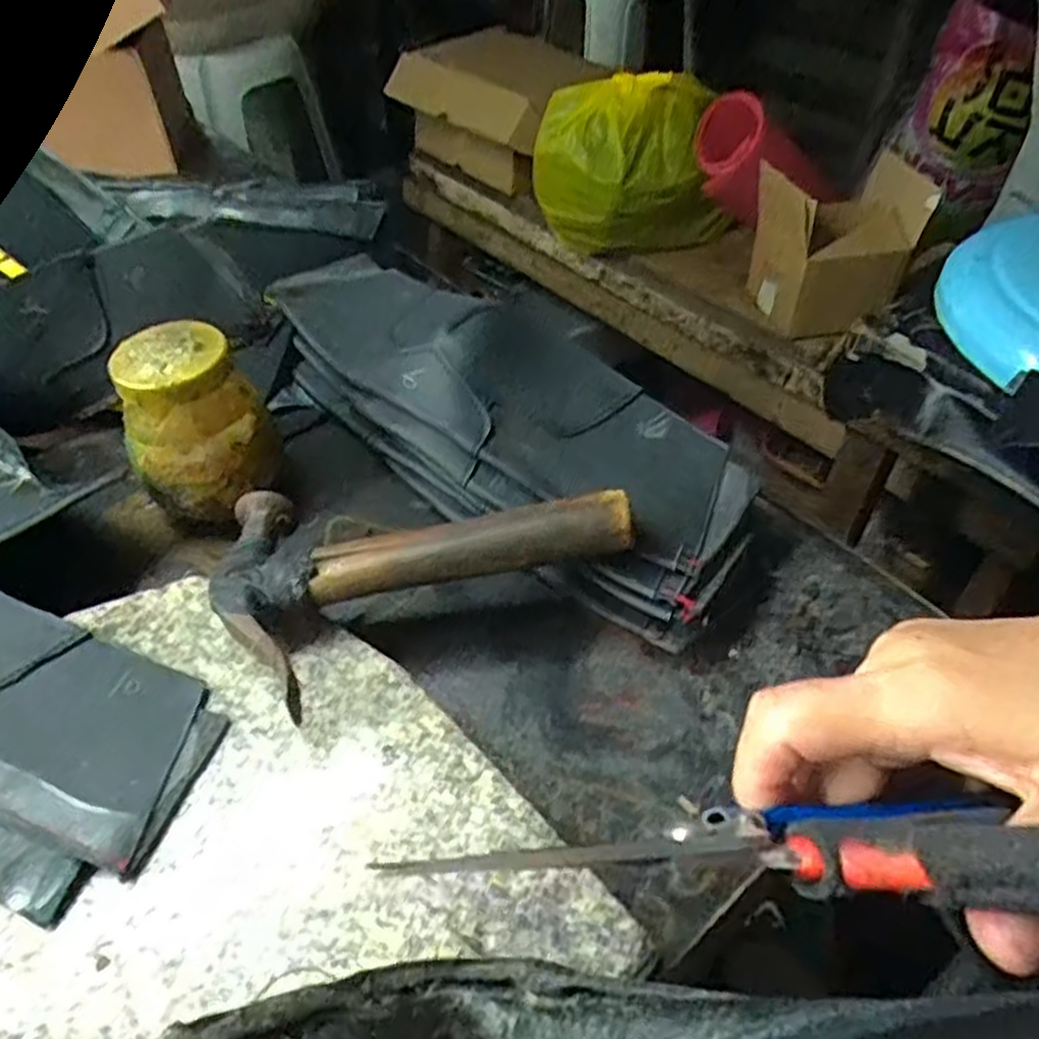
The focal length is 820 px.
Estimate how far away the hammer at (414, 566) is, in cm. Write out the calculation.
Edges: (277, 676), (623, 490)
Physical size across the view ≈ 17.5 cm
Size in pixels = √((623 − 277)² + (676 − 490)²) = 393 px
Depth = focal length × physical size ÷ size in pixels = 820 × 17.5 ÷ 393 = 36.5 cm
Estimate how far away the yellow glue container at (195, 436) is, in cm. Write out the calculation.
Edges: (143, 329), (230, 523)
Physical size across the view ≈ 10.8 cm
Size in pixels = √((230 − 143)² + (523 − 329)²) = 213 px
Depth = focal length × physical size ÷ size in pixels = 820 × 10.8 ÷ 213 = 41.6 cm
